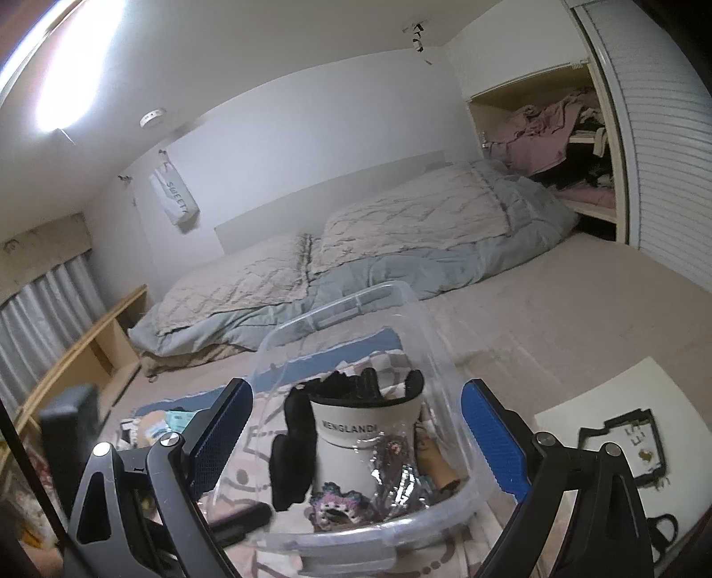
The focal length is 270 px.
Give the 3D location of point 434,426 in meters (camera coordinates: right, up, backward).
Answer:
(0.128, -0.202, -0.415)

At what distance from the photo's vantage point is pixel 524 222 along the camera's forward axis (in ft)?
2.509

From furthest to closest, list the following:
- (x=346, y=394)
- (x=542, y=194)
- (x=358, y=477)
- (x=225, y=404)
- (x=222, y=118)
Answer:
(x=222, y=118)
(x=542, y=194)
(x=346, y=394)
(x=358, y=477)
(x=225, y=404)

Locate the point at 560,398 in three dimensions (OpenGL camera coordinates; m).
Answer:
(0.345, -0.158, -0.357)

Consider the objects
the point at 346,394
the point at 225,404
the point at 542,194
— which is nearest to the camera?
the point at 225,404

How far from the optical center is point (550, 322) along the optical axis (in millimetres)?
511

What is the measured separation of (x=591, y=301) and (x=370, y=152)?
107.5 centimetres

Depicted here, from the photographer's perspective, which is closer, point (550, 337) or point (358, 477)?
point (358, 477)

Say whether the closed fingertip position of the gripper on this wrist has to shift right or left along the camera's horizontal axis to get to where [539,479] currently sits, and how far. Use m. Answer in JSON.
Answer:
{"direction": "right", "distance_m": 0.049}

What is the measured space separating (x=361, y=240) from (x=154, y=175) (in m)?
1.048

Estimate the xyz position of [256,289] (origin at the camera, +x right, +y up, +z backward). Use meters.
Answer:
(-0.342, 0.054, -0.879)

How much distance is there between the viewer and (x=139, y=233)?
1.090m

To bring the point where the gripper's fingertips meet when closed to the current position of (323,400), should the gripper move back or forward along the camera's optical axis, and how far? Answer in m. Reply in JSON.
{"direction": "forward", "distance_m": 0.213}

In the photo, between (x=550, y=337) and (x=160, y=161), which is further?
(x=160, y=161)

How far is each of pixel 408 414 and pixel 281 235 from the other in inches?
36.75

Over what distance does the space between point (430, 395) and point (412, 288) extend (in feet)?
1.359

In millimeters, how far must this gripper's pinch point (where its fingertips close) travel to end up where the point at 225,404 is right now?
64

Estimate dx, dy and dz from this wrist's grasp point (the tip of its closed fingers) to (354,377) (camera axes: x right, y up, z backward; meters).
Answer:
(-0.008, -0.096, -0.369)

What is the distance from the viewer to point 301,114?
100.9cm

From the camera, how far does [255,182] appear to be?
1.113 meters

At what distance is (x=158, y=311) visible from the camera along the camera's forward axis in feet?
3.025

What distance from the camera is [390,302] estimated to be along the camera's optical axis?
45.5 centimetres

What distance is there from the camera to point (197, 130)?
94.1 centimetres

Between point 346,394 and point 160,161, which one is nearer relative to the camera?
point 346,394

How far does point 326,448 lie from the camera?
0.337 metres

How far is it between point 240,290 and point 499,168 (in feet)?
3.765

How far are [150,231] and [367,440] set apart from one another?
1.469m
